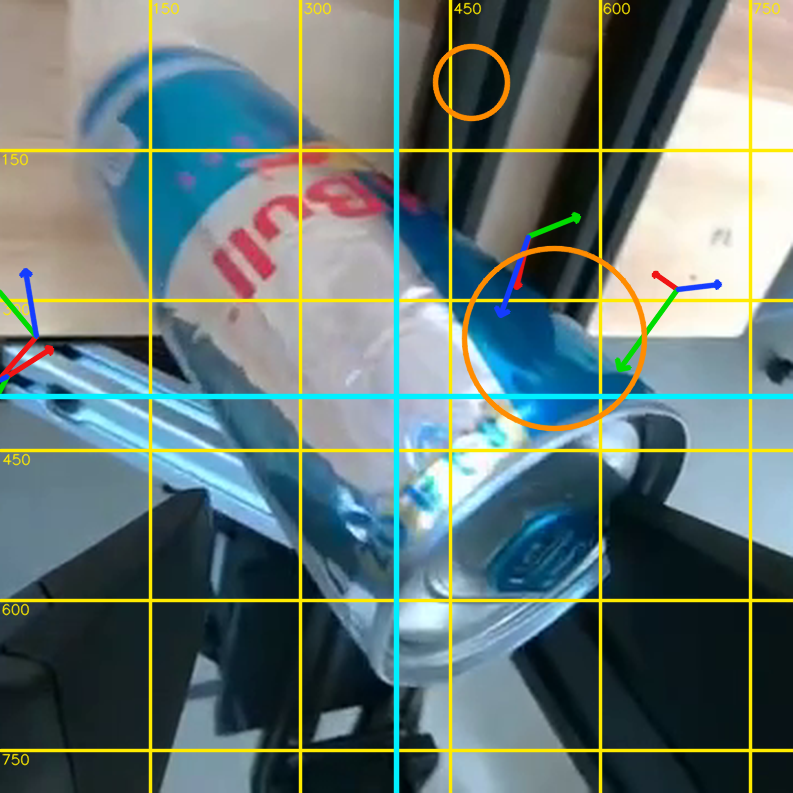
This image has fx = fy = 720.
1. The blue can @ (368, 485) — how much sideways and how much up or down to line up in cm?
left: 0.9 cm / up: 1.6 cm
